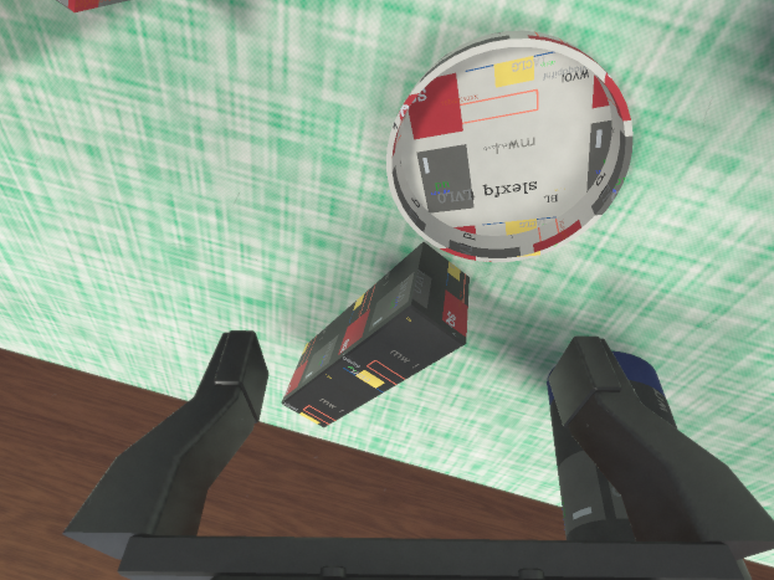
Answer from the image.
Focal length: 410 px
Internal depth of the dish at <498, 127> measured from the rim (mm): 13
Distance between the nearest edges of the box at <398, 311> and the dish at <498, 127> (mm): 10
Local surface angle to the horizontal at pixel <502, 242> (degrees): 86
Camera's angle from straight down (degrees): 43
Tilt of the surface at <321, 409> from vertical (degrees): 90
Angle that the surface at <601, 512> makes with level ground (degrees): 90
